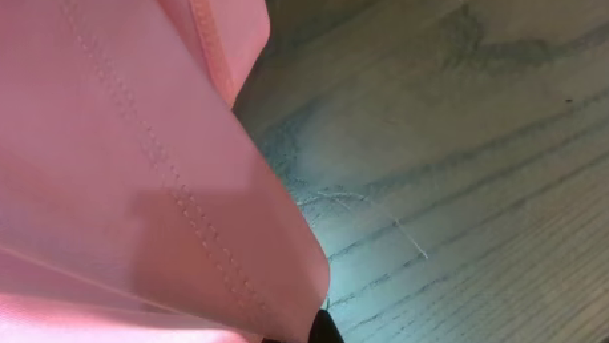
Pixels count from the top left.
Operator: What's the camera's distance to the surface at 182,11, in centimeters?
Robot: 11.2
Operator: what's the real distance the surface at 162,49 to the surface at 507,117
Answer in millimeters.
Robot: 117
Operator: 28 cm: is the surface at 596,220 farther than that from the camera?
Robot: No.
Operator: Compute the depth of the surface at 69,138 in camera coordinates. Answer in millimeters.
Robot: 111
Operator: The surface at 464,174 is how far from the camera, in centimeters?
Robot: 15.8
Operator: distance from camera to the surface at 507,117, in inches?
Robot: 6.1
